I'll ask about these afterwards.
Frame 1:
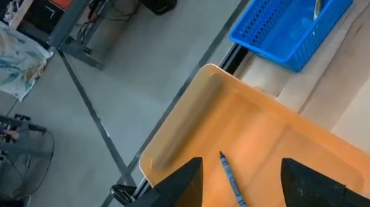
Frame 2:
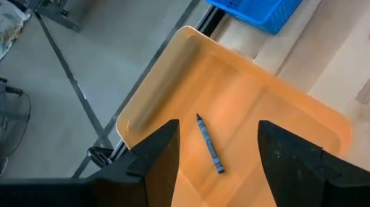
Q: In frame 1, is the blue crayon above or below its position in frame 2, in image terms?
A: Below.
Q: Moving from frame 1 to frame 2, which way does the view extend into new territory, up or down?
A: Down.
